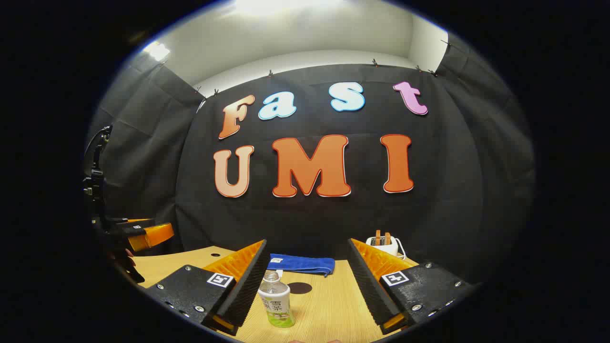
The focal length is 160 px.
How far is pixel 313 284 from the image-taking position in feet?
1.361

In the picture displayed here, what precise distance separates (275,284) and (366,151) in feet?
2.117

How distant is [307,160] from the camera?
680mm

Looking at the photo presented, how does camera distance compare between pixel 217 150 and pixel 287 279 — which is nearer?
pixel 287 279

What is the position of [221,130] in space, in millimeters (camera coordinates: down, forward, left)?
(-333, 857, 563)

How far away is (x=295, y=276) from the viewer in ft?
1.601

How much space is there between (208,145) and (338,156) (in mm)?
807

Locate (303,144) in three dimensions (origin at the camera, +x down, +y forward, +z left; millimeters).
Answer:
(-167, 709, 15)

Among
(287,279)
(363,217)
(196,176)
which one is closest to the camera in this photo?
(287,279)

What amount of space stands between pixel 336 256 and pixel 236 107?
1196 mm

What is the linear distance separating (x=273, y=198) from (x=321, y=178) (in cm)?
24.7

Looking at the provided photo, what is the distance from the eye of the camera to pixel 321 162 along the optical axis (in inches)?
26.20

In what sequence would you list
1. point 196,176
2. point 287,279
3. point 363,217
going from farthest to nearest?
1. point 196,176
2. point 363,217
3. point 287,279

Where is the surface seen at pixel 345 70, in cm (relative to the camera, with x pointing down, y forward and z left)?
(-85.1, 82.9, -27.5)

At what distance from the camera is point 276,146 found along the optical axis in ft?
2.396

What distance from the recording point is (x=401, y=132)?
0.632 m

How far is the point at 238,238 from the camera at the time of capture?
690 millimetres

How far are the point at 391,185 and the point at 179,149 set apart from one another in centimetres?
134.0

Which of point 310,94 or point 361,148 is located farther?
point 310,94

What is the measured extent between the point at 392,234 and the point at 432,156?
472 millimetres

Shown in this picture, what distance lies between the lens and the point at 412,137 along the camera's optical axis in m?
0.612

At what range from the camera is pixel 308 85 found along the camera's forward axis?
32.79 inches
